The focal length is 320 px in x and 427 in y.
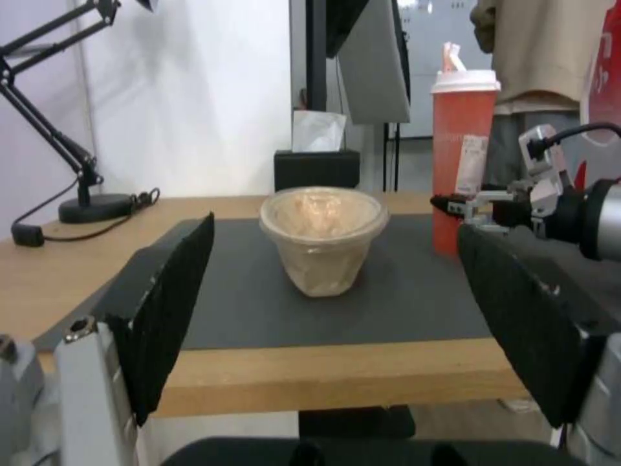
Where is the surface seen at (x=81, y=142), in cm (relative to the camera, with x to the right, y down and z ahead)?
(-60.2, -18.1, 81.8)

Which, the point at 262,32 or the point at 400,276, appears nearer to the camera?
the point at 400,276

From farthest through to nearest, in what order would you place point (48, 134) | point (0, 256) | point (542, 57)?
point (542, 57) > point (48, 134) > point (0, 256)

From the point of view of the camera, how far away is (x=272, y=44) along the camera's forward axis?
82.0cm

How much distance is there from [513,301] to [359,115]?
2.07 metres

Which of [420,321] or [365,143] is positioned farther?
[365,143]

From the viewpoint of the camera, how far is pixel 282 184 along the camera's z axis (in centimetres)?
71.7

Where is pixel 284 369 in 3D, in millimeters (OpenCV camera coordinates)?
(-21, 83, 256)

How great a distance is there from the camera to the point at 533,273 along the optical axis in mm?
88

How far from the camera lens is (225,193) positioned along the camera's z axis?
0.88 metres

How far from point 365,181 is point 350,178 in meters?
2.32

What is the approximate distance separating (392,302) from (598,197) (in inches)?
9.11

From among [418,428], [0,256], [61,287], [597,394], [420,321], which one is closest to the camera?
[597,394]

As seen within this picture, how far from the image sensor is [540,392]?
86 mm

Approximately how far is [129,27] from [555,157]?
3.076 feet

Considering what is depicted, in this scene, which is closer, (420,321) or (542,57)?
(420,321)

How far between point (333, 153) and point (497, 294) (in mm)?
639

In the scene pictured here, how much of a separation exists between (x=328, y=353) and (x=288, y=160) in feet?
1.59

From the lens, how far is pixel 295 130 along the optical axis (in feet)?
2.44

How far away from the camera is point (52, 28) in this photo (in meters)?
0.63

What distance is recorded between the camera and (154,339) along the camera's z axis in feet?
0.29

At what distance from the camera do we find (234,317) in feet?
1.06

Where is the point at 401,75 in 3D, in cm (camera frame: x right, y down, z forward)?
(50.4, -66.0, 174.5)
